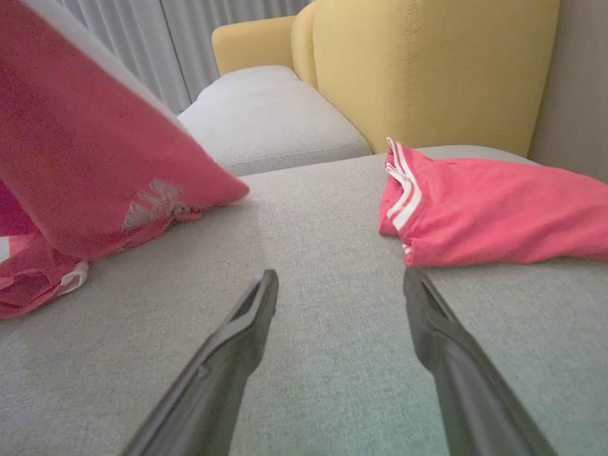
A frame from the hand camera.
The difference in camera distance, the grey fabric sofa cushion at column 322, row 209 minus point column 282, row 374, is 14 cm.
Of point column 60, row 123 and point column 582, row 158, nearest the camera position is point column 60, row 123.
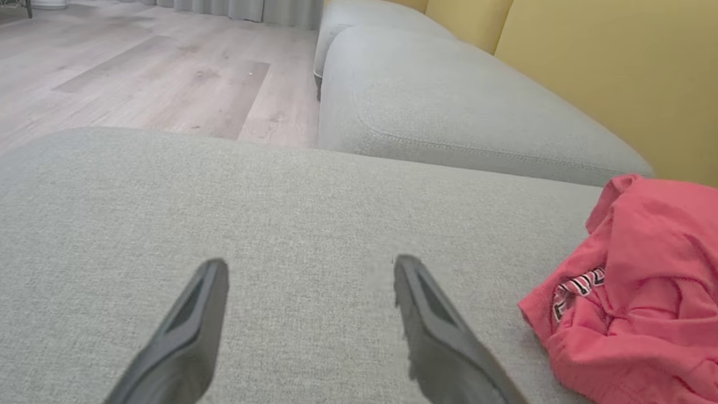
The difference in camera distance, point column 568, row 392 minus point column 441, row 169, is -26 cm.
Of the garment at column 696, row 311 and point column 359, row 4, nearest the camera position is the garment at column 696, row 311.
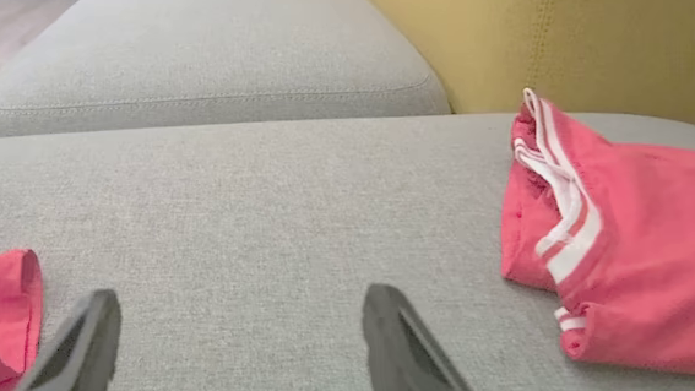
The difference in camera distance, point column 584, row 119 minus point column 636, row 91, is -12 cm.
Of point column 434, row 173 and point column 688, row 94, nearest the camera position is point column 434, row 173.
